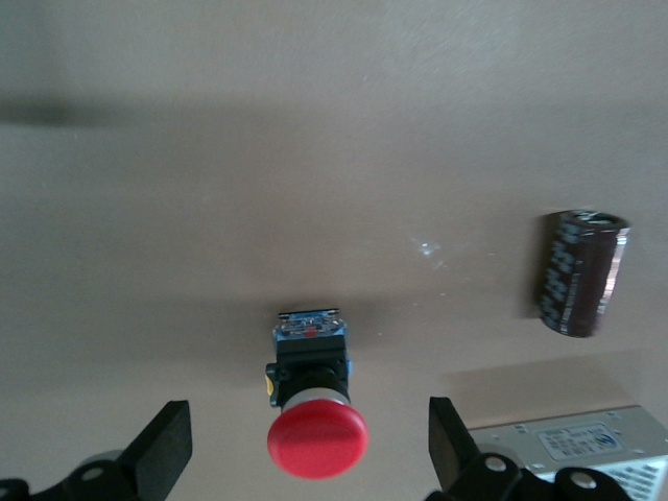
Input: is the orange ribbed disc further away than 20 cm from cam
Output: Not in frame.
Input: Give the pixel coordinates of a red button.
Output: (316, 438)
